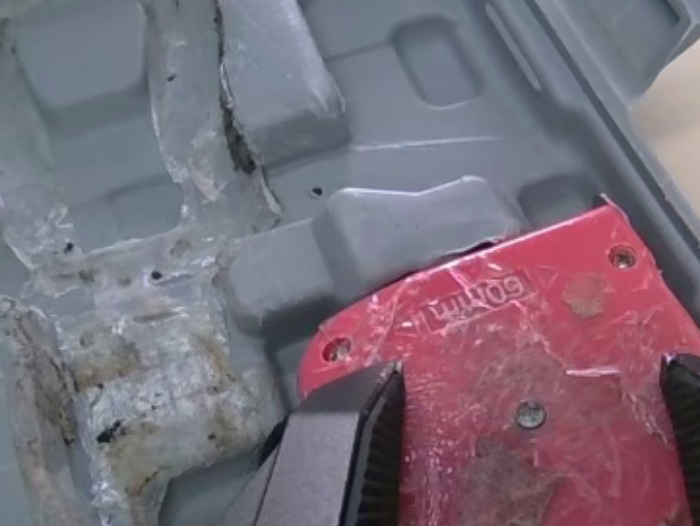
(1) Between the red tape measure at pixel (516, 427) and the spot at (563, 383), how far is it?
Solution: 0.4 in
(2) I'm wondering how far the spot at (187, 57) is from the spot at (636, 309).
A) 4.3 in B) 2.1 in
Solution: A)
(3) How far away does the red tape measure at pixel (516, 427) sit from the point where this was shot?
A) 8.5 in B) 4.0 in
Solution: B)
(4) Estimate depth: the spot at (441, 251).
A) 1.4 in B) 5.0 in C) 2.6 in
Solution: B)
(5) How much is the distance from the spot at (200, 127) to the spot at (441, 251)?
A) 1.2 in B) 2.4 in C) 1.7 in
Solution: B)
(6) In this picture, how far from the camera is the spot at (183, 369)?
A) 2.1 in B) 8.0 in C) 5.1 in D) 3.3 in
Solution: C)
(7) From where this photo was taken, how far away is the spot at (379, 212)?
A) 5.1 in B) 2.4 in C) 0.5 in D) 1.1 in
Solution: A)
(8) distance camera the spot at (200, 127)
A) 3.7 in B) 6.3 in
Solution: B)
